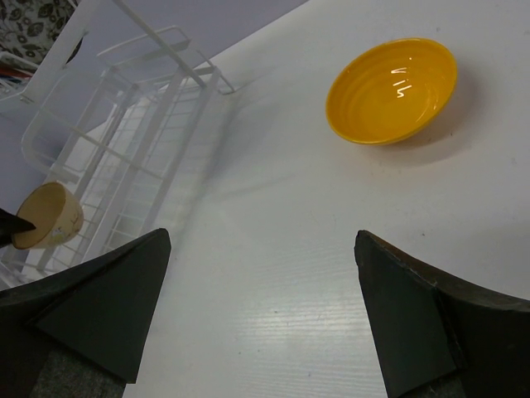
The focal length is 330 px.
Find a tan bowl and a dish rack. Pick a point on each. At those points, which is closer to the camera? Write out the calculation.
Tan bowl: pixel (50, 207), depth ≈ 52.3 cm
Dish rack: pixel (131, 90), depth ≈ 72.2 cm
Comparison: 52.3 < 72.2
Closer: tan bowl
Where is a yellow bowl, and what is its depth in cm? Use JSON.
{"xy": [391, 91], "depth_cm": 35.7}
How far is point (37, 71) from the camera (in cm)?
33.6
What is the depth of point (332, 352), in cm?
29.5
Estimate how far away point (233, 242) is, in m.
0.415
